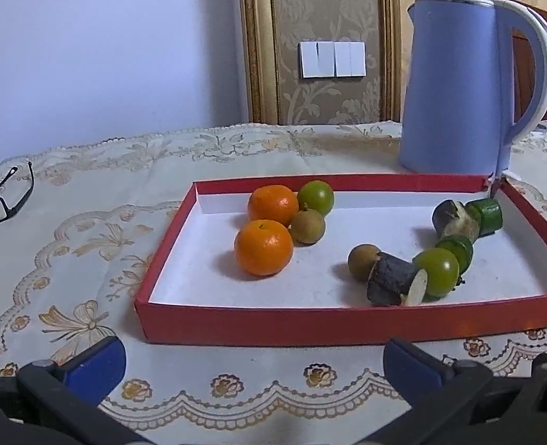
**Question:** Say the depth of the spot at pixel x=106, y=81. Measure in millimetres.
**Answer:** Its depth is about 866 millimetres.

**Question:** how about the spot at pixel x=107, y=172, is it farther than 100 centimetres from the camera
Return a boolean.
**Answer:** false

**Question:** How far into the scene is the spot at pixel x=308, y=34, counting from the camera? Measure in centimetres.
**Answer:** 85.9 centimetres, roughly.

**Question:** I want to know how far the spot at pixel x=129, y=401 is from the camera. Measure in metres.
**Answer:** Depth: 0.191 metres.

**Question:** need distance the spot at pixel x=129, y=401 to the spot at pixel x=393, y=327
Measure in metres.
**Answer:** About 0.157 metres apart.

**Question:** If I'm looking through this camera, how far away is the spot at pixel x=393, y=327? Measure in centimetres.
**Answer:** Looks like 21.4 centimetres.

